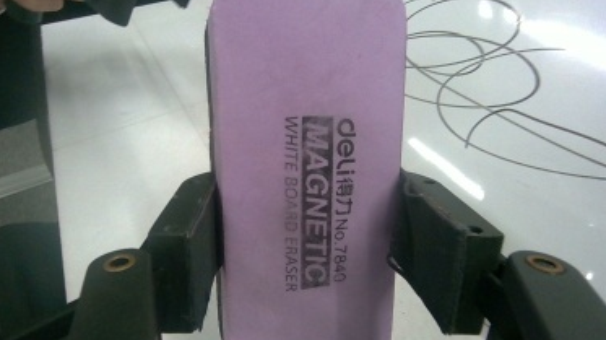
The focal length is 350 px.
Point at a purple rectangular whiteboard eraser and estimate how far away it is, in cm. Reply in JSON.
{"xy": [306, 39], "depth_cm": 8.1}
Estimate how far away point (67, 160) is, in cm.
26.6
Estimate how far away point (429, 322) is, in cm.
17.2
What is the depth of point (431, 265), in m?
0.077
